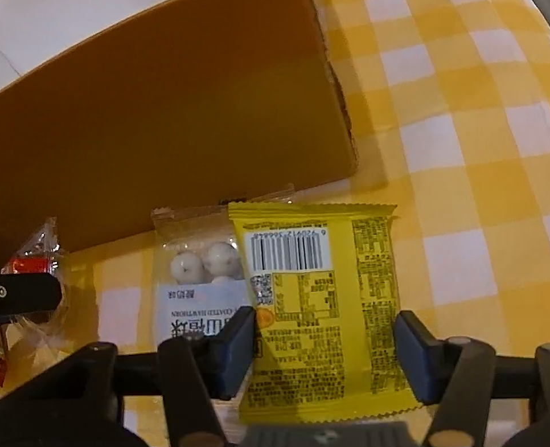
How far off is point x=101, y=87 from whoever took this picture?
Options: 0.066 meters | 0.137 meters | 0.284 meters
0.137 meters
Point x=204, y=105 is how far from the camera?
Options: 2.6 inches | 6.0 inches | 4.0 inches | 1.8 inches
6.0 inches
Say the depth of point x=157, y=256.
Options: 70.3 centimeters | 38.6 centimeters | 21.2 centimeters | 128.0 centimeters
21.2 centimeters
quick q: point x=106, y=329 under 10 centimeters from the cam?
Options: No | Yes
No
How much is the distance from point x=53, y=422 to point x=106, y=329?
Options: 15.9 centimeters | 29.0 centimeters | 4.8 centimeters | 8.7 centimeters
15.9 centimeters
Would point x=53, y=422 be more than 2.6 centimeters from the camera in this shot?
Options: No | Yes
Yes
